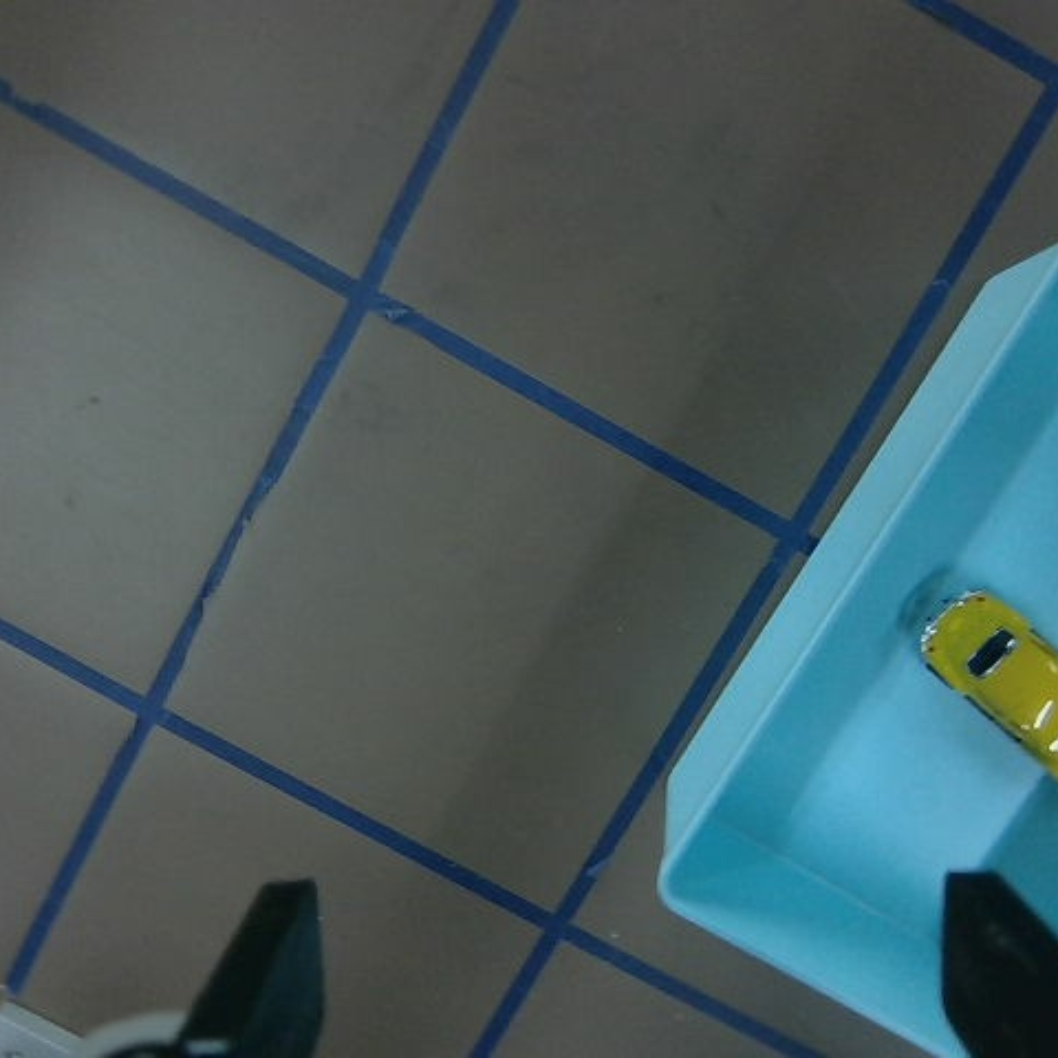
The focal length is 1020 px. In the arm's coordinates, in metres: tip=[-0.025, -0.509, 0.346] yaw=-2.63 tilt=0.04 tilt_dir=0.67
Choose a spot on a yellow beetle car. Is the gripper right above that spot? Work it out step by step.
Yellow beetle car: at (981, 649)
Spot straight below the gripper: (606, 576)
Gap right in the picture ≈ 0.171 m
Gap up in the picture ≈ -0.031 m
Picture right, in the arm's axes = (cos(yaw), sin(yaw)) = (cos(-2.63), sin(-2.63)) = (-0.872, -0.490)
Picture up, in the arm's axes = (-sin(yaw), cos(yaw)) = (0.490, -0.872)
Move = gap right × picture right + gap up × picture up = 0.171 × (-0.872, -0.490) + (-0.031) × (0.490, -0.872) = (-0.164, -0.057) m
New position = tip + move = (-0.025, -0.509) + (-0.164, -0.057) = (-0.189, -0.566) m
Length of the move = √((-0.164)² + (-0.057)²) = 0.174 m
Lined up (within 0.02 m)? 0.174 ≥ 0.02, so no
